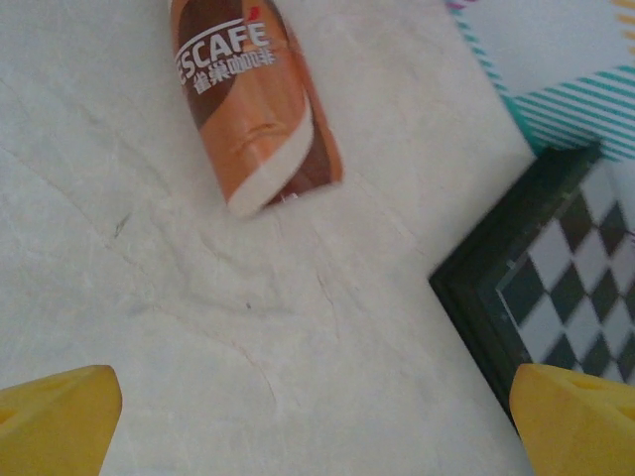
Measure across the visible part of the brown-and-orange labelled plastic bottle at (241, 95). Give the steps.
Real size ≈ 5.3 cm
Endpoints: (193, 113), (308, 71)
Size in the image = √((308 - 193)² + (113 - 71)²) = 122 px
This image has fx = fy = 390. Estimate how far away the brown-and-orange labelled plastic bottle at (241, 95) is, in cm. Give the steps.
Depth = focal length × real size / size in the image = 390 × 5.3 / 122 = 16.9 cm
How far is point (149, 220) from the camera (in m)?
0.19
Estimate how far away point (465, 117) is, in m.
0.29
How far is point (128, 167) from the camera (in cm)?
18.7
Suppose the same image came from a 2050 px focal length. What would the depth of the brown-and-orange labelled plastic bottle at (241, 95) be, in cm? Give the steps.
Depth = focal length × real size / size in the image = 2050 × 5.3 / 122 = 89.1 cm
